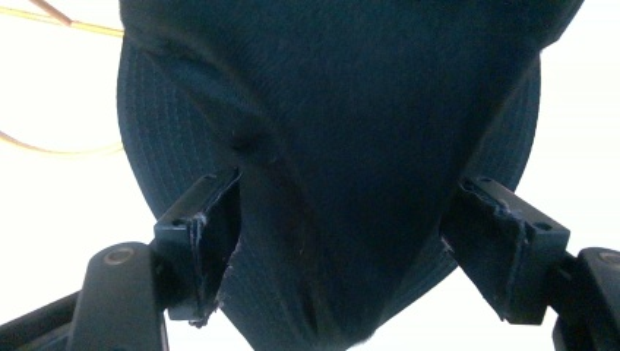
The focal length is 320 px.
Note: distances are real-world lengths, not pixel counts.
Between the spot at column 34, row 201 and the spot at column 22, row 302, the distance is 60 mm.
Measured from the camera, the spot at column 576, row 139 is 203 mm away.
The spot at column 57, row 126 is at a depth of 189 mm.
